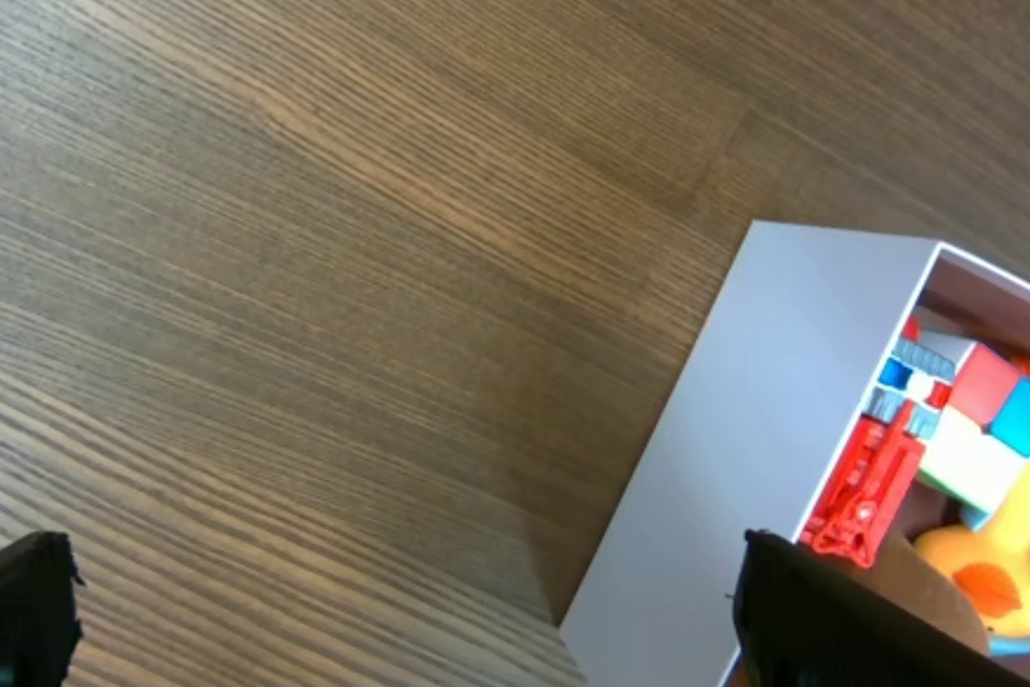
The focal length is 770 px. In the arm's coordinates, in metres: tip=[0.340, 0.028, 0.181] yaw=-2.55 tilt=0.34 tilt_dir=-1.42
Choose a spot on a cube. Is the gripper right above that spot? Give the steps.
Cube: pixel (1028, 415)
Where the gripper would land: (328, 316)
Gap right in the image ~ 0.254 m
Gap up in the image ~ -0.032 m
Image right, in the arm's axes = (cos(yaw), sin(yaw)) = (cos(-2.55), sin(-2.55)) = (-0.830, -0.558)
Image up, in the arm's axes = (-sin(yaw), cos(yaw)) = (0.558, -0.830)
Move = gap right * image right + gap up * image up = 0.254 * (-0.830, -0.558) + (-0.032) * (0.558, -0.830) = (-0.229, -0.115) m
Goal = tip + move = (0.340, 0.028) + (-0.229, -0.115) = (0.111, -0.087) m
Distance to move = sqrt((-0.229)**2 + (-0.115)**2) = 0.256 m
Lined up (within 0.02 m)? 0.256 >= 0.02, so no
